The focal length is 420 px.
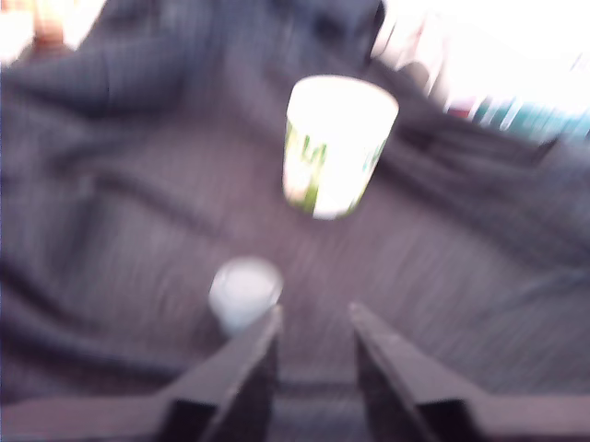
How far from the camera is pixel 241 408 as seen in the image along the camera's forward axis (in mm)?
88

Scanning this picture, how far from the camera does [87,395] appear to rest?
207 mm

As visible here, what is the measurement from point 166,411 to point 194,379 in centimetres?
3.1

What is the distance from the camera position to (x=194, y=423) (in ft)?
0.21

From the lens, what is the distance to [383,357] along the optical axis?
0.09m

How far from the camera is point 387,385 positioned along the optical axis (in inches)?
3.57

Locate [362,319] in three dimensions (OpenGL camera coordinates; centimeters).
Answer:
(1.8, -2.8, -11.8)

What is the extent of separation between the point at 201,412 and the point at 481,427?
0.137 feet

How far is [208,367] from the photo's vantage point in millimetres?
91

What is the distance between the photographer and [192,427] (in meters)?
0.06

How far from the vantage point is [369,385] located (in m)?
0.11

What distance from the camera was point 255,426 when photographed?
3.96 inches

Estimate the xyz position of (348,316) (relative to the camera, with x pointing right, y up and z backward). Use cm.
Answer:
(3.1, -6.0, -25.6)

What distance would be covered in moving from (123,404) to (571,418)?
0.06 meters

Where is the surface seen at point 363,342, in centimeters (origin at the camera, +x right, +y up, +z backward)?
(1.7, -3.2, -10.9)
